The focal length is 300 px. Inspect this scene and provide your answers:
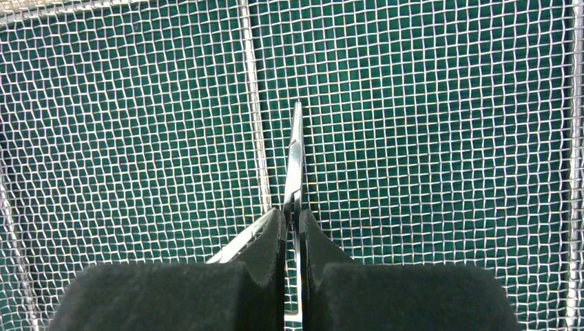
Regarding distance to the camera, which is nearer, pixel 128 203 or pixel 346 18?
pixel 346 18

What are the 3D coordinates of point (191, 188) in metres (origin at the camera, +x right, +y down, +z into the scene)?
(-0.058, 0.010, 0.162)

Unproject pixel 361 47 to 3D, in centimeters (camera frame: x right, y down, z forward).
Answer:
(3.1, -5.9, 14.4)

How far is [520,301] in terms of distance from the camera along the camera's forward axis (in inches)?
6.01

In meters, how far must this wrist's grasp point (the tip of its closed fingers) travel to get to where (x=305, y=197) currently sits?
0.015

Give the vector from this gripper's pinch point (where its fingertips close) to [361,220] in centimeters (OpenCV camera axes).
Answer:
(3.5, 0.0, 0.6)

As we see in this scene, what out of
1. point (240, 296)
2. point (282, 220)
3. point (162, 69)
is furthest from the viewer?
point (162, 69)

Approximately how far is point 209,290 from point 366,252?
0.137m

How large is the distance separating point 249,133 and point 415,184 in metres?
0.088

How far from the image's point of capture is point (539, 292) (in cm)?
15.0

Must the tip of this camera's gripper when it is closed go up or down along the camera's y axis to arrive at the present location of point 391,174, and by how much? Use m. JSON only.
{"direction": "up", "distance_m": 0.024}

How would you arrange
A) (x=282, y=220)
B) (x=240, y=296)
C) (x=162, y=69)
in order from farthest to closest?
(x=162, y=69) → (x=282, y=220) → (x=240, y=296)

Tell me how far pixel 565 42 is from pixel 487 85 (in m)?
0.035

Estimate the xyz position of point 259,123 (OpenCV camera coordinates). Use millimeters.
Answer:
(-19, -23, 152)

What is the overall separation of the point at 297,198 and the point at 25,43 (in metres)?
0.170

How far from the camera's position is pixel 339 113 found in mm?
148

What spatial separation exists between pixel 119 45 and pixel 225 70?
0.197 feet

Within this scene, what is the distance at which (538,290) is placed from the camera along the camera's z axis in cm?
15.1

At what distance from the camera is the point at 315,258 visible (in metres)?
0.086

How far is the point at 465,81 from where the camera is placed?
0.142 metres

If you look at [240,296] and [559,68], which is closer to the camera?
[240,296]

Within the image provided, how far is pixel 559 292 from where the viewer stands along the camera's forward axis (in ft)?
0.492

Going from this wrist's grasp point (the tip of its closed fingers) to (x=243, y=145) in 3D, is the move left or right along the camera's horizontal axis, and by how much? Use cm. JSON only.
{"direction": "left", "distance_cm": 2.6}

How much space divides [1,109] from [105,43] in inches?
2.92

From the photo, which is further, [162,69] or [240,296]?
[162,69]

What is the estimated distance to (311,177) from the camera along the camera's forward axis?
15.5cm

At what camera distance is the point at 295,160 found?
0.150 m
